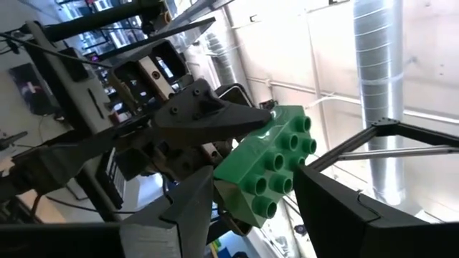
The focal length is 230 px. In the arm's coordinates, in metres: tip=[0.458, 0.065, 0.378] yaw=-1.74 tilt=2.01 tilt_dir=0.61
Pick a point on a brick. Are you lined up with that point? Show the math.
Brick: pixel (276, 158)
Going straight down, the gripper lands at: (252, 171)
Offset right in the image ≈ 0.000 m
Offset up in the image ≈ 0.004 m
Image right, in the arm's axes = (cos(yaw), sin(yaw)) = (cos(-1.74), sin(-1.74)) = (-0.168, -0.986)
Image up, in the arm's axes = (-sin(yaw), cos(yaw)) = (0.986, -0.168)
Move = offset right × image right + offset up × image up = 0.000 × (-0.168, -0.986) + 0.004 × (0.986, -0.168) = (0.004, -0.001) m
New position = tip + move = (0.458, 0.065) + (0.004, -0.001) = (0.462, 0.064) m
Length of the move = √(0.004² + (-0.001)²) = 0.004 m
Lined up (within 0.02 m)? 0.004 < 0.02, so yes
